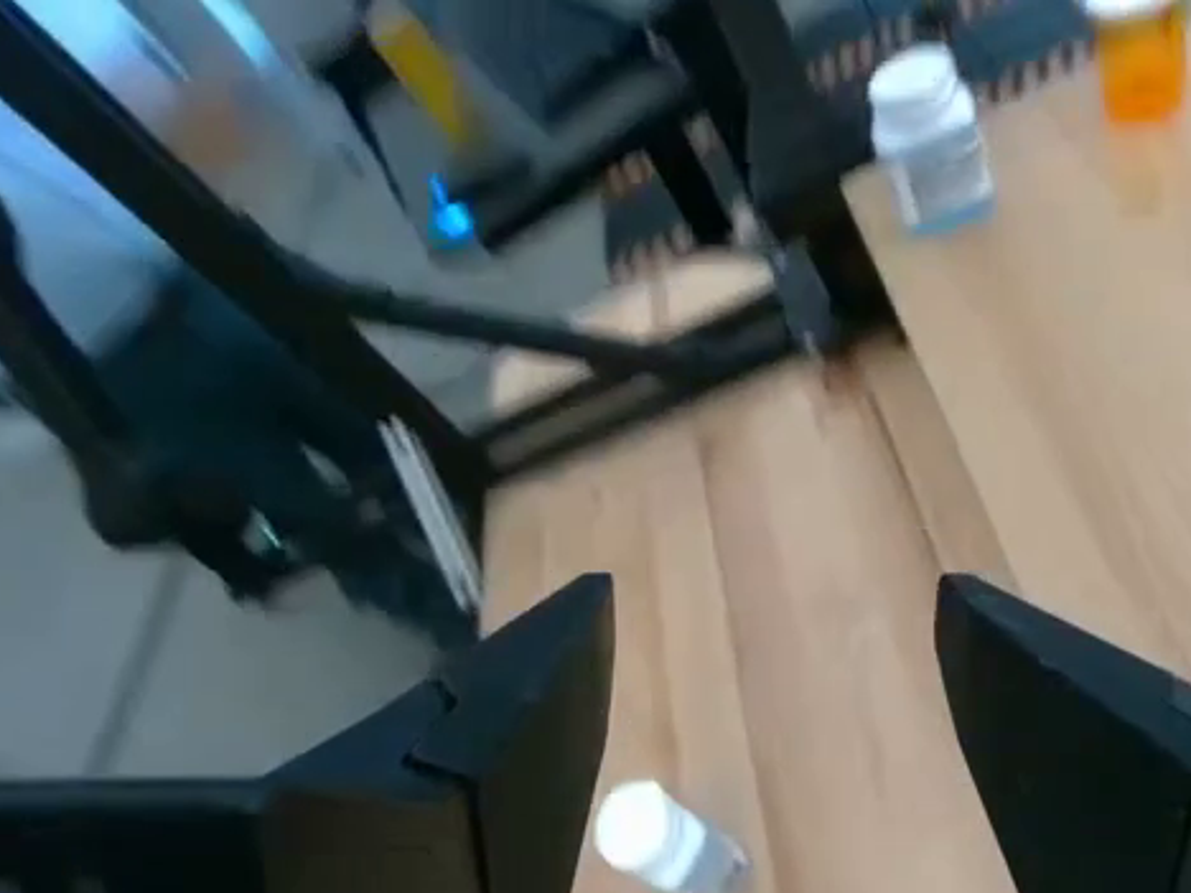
> If the orange bottle located at x=1156, y=90 were exchanged with the white bottle located at x=925, y=113, would the orange bottle located at x=1156, y=90 have to travel rightward in the camera's view?
a. no
b. yes
a.
> Starting your eye at the white bottle located at x=925, y=113 in the image and moving it to the orange bottle located at x=1156, y=90, does your gaze move left or right?
a. left
b. right
b.
